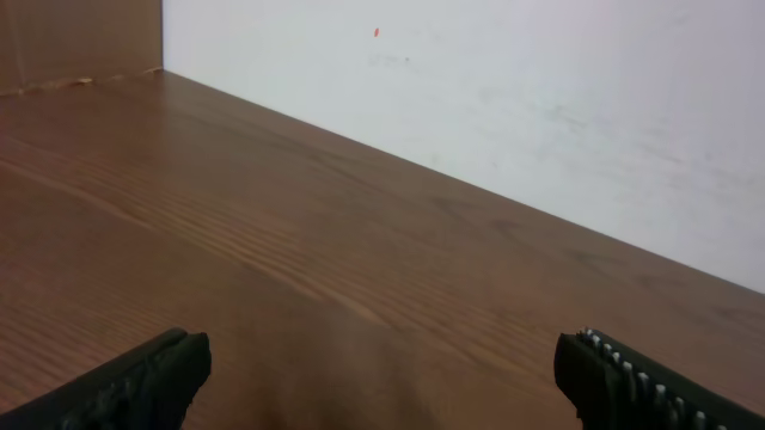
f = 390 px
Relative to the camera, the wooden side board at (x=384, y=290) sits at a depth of 35.9 cm.
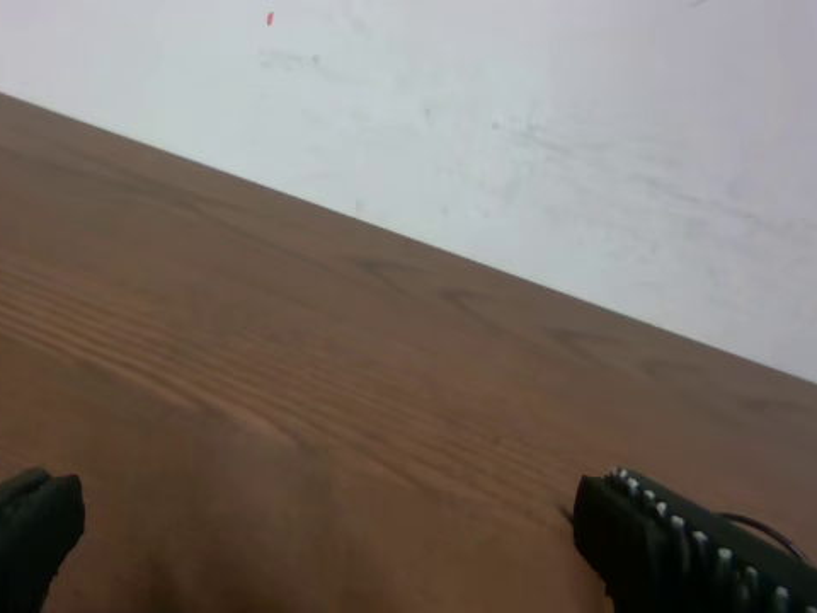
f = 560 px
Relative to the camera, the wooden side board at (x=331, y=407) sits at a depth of 35.8 cm.
